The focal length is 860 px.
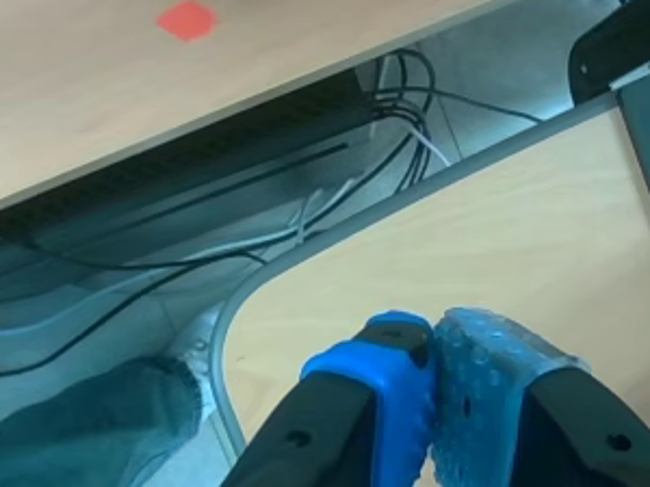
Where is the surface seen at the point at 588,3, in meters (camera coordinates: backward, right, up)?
(-1.063, 0.324, 0.295)

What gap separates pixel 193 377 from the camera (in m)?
1.131

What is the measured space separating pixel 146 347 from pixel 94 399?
187 millimetres

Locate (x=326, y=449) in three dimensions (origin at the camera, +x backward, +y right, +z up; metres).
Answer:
(-0.090, 0.000, -0.022)

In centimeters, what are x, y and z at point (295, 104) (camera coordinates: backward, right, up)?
(-60.1, -2.0, 9.5)

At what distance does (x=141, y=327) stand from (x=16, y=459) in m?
0.356

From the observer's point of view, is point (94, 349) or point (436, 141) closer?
point (436, 141)

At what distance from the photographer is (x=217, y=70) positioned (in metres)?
0.452

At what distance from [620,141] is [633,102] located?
0.78 inches

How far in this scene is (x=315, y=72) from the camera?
0.453m

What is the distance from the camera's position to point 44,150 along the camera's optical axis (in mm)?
454

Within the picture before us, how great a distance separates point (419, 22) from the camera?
44.9 centimetres

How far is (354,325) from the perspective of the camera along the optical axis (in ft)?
1.426

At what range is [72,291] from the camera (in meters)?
1.137

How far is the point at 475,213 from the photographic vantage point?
1.418 feet

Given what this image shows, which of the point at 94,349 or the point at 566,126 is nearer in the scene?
the point at 566,126

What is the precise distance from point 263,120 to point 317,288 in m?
0.202

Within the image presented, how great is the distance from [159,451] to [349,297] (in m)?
0.668

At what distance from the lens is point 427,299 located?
1.420 feet

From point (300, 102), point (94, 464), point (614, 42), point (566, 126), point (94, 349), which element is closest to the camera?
point (566, 126)

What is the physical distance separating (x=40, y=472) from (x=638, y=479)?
820 millimetres

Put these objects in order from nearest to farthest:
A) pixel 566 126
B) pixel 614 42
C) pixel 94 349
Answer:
pixel 566 126 < pixel 614 42 < pixel 94 349

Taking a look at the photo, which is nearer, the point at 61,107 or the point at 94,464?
the point at 61,107
